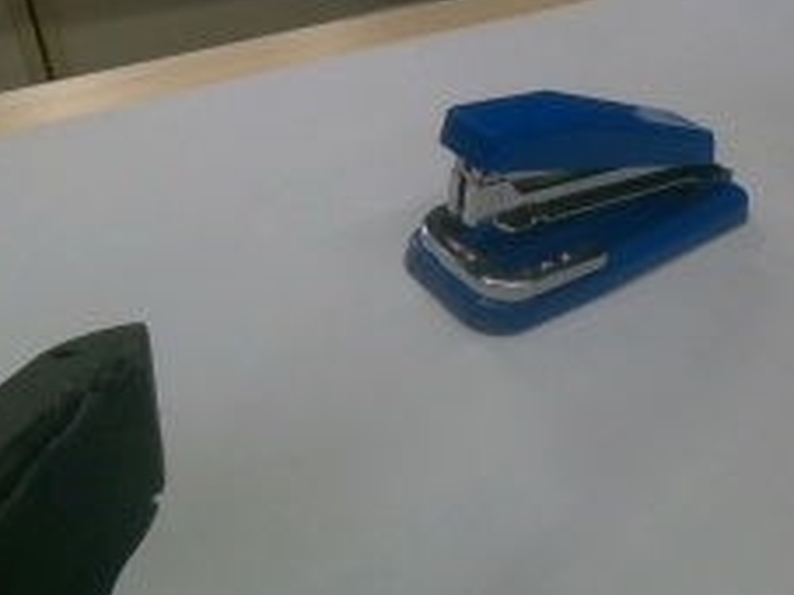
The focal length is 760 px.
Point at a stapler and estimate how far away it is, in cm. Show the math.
Location: (589, 187)
Opposite edges: (406, 265), (681, 120)
Apparent size = √((681 - 406)² + (265 - 120)²) = 311 px
True size ≈ 10.8 cm
Depth = focal length × true size / apparent size = 760 × 10.8 / 311 = 26.4 cm
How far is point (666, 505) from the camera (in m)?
0.194
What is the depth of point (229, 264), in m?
0.267
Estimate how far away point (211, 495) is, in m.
0.192
